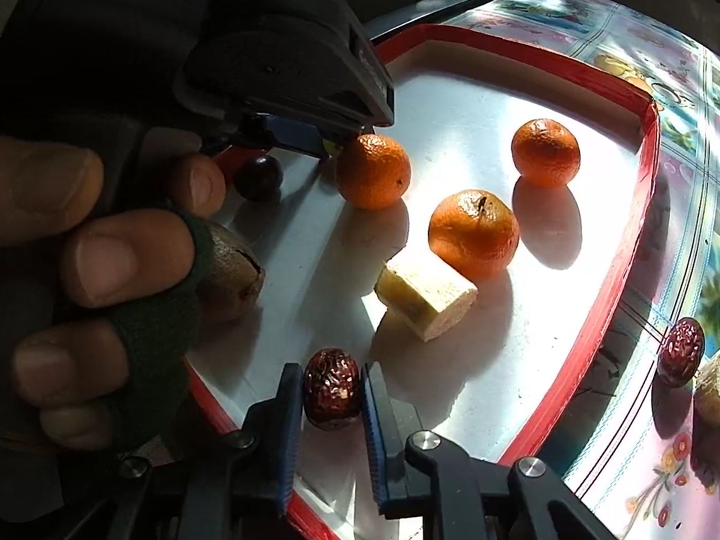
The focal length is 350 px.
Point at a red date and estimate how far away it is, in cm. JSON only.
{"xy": [332, 387], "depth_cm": 10.9}
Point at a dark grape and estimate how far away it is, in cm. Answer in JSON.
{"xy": [259, 178], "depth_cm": 18.0}
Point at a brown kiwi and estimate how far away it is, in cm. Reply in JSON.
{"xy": [228, 282], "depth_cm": 13.6}
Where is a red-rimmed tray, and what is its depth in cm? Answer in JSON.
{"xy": [596, 311], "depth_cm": 9.5}
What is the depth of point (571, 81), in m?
0.164
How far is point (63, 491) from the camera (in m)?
0.054
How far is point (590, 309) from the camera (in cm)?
11.0
